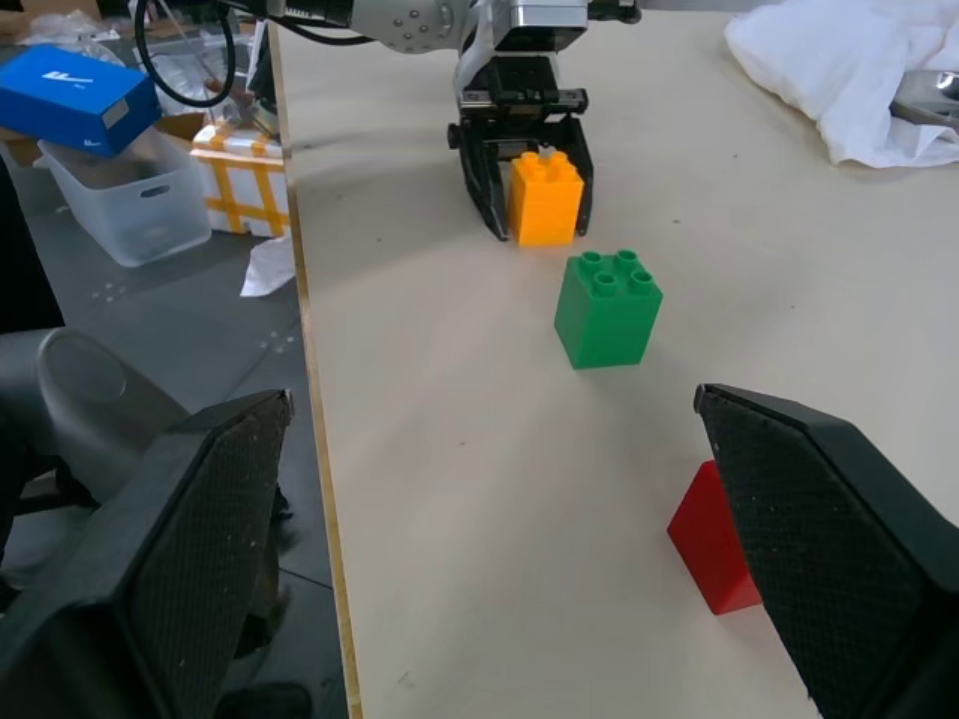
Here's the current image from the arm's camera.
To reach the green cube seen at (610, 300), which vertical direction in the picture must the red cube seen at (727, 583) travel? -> Up
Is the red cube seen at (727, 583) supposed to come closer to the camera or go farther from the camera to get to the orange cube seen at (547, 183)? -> Farther
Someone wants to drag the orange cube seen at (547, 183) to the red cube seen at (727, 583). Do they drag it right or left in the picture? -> Right
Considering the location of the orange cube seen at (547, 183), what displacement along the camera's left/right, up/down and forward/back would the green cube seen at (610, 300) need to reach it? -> Left 16 mm; up 68 mm; forward 71 mm
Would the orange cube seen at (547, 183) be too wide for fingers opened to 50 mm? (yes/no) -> No
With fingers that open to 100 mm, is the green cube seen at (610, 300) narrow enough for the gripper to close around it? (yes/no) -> Yes
